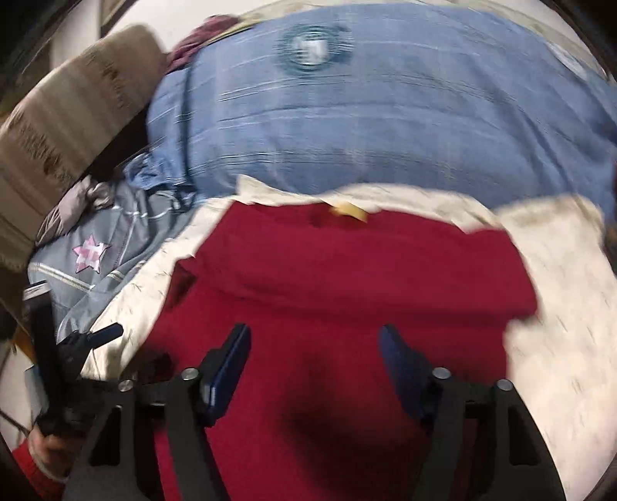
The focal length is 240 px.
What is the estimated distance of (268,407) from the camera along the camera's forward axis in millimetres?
155

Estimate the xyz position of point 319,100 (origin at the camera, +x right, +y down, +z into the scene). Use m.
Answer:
(0.011, -0.301, 0.359)

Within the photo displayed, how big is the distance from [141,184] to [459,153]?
0.691 meters

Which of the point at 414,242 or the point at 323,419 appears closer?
the point at 323,419

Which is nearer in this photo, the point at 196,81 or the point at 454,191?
the point at 454,191

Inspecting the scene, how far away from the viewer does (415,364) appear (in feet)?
0.257

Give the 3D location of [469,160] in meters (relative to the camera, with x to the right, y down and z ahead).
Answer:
(0.257, -0.170, 0.301)

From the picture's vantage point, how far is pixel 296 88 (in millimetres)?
360

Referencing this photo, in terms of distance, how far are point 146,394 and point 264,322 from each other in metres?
0.159

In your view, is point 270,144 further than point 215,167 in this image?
No

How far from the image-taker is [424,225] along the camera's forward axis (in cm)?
28.5

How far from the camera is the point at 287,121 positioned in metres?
0.390

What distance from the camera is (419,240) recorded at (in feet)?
0.806

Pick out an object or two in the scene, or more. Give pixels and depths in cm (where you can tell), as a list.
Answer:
- garment (347,285): 21.5 cm
- striped cushion (58,127)

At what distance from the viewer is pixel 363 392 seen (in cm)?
15.2

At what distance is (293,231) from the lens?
0.287 meters

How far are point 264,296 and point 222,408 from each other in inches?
6.56
